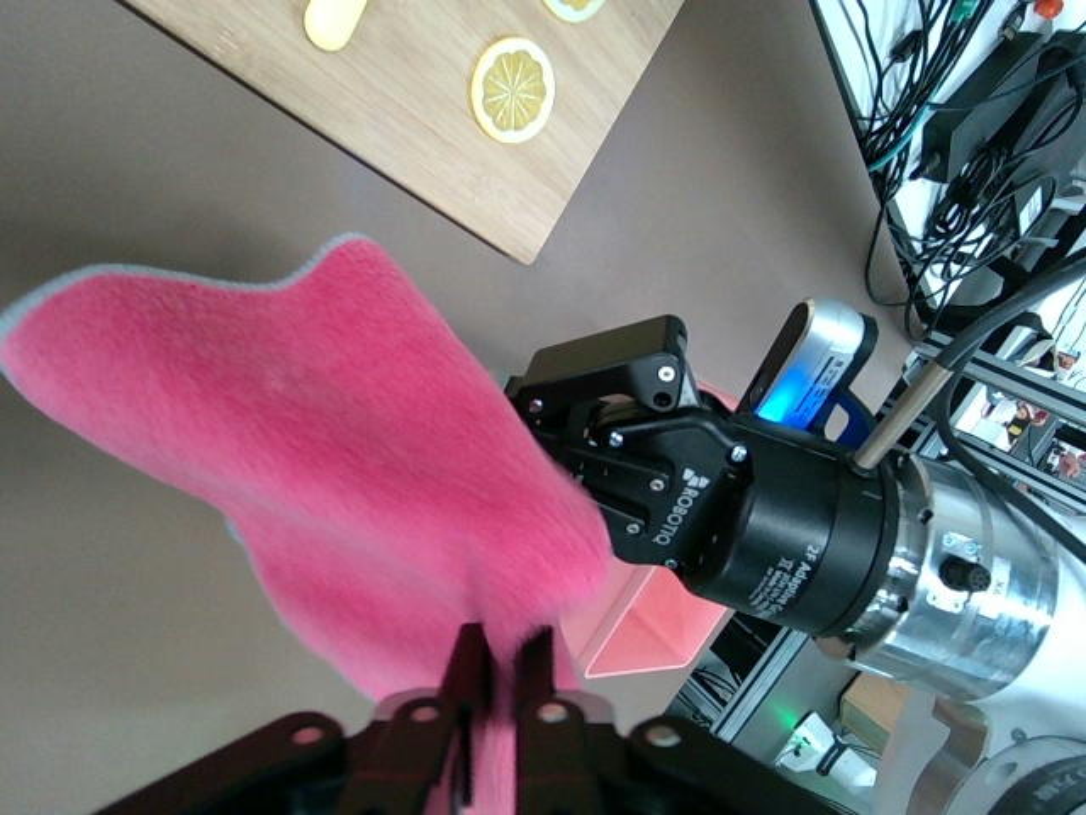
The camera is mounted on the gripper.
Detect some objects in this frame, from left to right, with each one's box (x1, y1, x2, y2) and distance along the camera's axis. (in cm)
wooden cutting board: [120, 0, 682, 263], 35.0 cm
lemon slice: [470, 37, 555, 144], 39.2 cm
black power adapter: [920, 34, 1044, 183], 74.2 cm

